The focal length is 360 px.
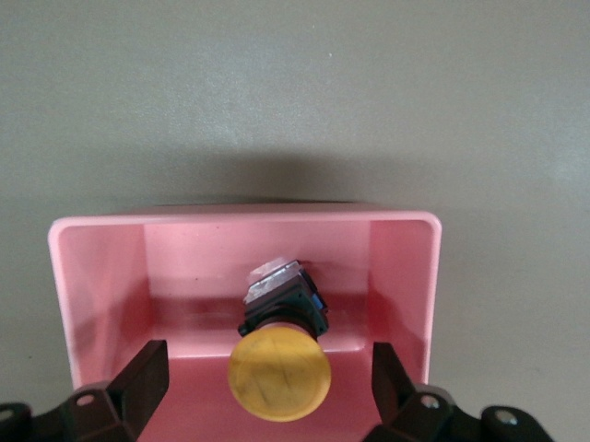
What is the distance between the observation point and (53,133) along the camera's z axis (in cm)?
18.3

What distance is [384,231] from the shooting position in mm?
183

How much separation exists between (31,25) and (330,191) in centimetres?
17.0

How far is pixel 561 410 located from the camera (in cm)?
24.2

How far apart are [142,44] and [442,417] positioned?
20.3 cm

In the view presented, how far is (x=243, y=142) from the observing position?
0.19 metres

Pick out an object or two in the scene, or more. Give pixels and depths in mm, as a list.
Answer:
- yellow button [278,376]: 129 mm

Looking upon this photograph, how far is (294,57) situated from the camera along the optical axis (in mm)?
185

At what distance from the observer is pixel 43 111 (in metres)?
0.18

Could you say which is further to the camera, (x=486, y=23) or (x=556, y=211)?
(x=556, y=211)

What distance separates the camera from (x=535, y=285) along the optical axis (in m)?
0.22

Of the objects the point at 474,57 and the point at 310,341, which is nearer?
the point at 310,341

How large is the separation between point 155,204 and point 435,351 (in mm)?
192

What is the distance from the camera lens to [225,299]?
0.677ft

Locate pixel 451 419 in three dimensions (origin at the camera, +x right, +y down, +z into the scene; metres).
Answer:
(0.043, 0.056, 0.100)

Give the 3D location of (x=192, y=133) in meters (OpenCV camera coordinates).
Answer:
(-0.056, -0.047, 0.188)

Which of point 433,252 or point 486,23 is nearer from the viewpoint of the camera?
point 433,252

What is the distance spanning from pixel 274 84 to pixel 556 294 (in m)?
0.22
